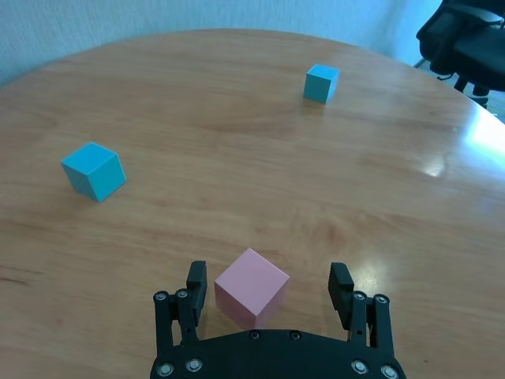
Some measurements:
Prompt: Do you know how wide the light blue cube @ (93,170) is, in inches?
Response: 1.8 in

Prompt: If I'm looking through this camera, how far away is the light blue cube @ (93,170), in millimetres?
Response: 228 mm

